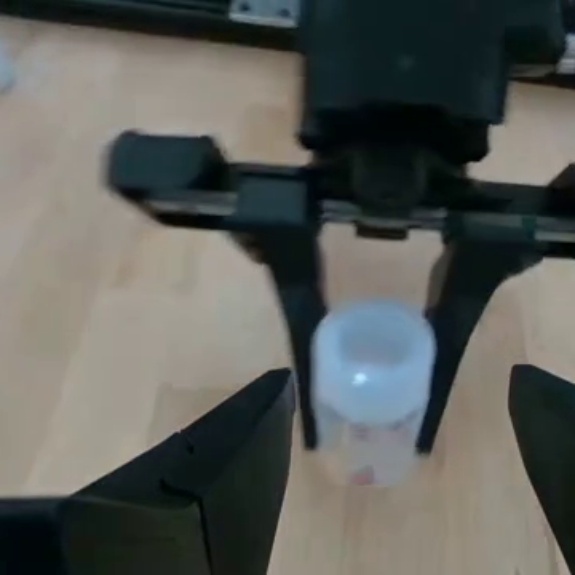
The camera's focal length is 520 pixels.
Report the distance the small white bottle at (374, 344) lies ahead of the fingertips along the gripper's heading. No need to be exact.
Answer:
4 centimeters.
